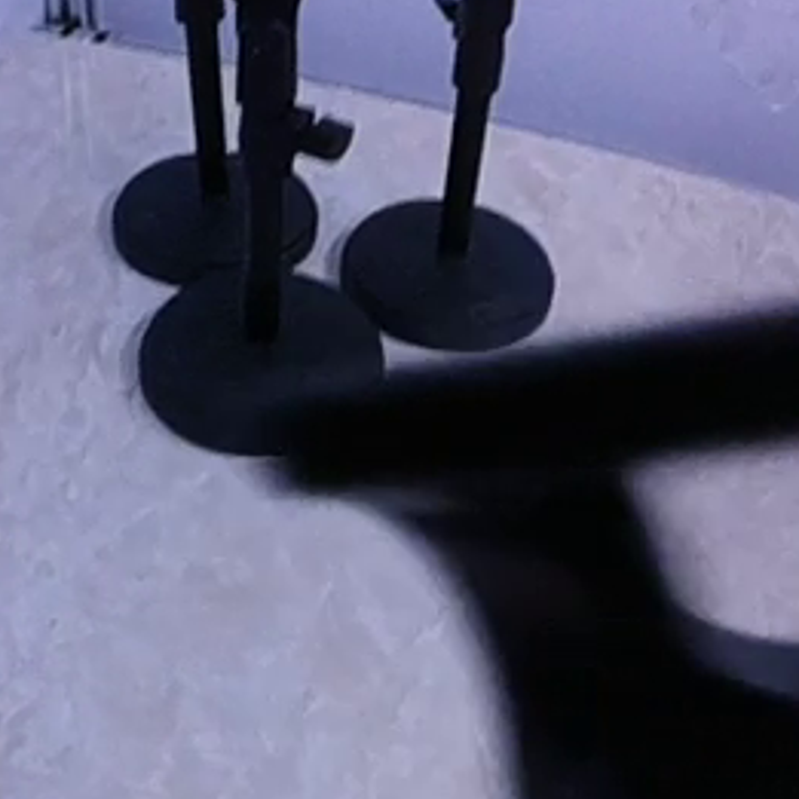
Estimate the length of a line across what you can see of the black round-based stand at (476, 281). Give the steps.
Physical size ≈ 11.0 cm
Edge pixels: (341, 259), (552, 294)
Apparent size = √((552 - 341)² + (294 - 259)²) = 214 px
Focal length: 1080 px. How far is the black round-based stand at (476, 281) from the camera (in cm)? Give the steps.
Distance = focal length × physical size / apparent size = 1080 × 11.0 / 214 = 55.5 cm
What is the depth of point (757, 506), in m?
0.474
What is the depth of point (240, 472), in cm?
46.7
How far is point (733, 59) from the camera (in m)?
0.680
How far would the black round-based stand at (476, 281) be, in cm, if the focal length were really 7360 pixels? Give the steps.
Distance = focal length × physical size / apparent size = 7360 × 11.0 / 214 = 378.3 cm
